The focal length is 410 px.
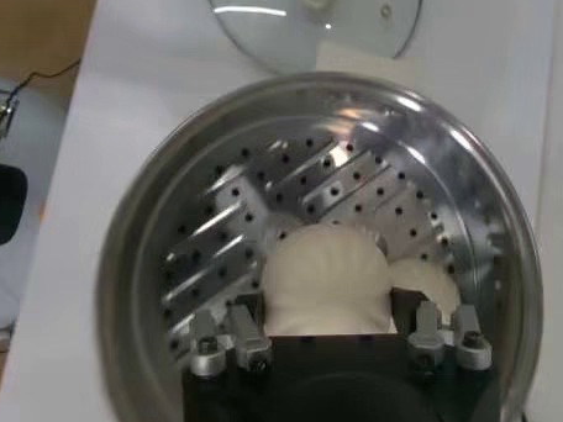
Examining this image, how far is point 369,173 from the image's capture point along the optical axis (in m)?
0.344

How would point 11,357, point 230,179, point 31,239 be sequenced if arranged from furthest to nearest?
point 31,239 > point 11,357 > point 230,179

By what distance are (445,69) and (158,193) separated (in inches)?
16.73

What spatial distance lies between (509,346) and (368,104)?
20.2 cm

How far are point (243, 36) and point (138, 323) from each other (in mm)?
357

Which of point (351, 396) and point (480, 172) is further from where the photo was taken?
point (480, 172)

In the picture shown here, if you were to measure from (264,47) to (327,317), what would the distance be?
0.382m

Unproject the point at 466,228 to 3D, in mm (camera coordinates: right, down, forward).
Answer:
(153, 15, 325)

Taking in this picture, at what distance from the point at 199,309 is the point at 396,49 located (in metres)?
0.405

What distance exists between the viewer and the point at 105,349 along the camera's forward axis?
0.803 feet

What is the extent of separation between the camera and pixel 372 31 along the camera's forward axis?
1.682 ft

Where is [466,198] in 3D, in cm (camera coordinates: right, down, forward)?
(14.8, -1.0, 31.4)

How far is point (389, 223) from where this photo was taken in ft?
1.113

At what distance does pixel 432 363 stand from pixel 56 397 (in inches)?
17.18

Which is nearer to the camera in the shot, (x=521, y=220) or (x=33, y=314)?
(x=521, y=220)

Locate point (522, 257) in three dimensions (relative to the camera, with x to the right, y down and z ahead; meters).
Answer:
(0.173, 0.033, 0.276)

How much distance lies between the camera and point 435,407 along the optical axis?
0.125m

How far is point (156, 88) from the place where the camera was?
1.594ft

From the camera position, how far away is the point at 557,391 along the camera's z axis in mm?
490

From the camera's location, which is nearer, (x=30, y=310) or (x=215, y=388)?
(x=215, y=388)

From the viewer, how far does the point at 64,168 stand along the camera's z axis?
0.466 meters

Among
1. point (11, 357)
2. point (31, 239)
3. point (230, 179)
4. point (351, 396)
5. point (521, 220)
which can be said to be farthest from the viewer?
point (31, 239)

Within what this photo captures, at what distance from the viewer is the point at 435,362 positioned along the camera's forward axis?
144mm
